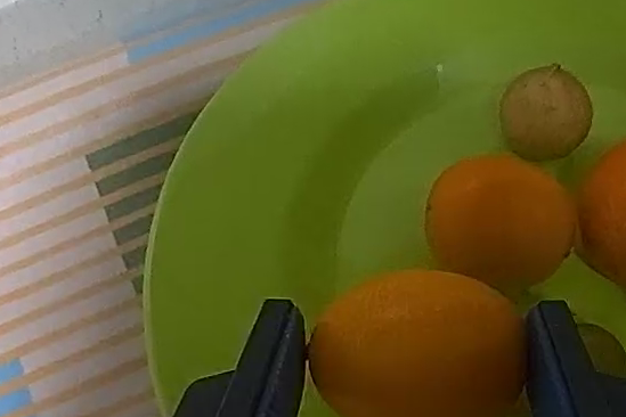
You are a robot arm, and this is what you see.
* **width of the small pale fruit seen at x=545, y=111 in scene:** 0.025 m
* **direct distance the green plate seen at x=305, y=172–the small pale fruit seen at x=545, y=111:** 0.065 m
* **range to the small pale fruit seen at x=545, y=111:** 0.182 m
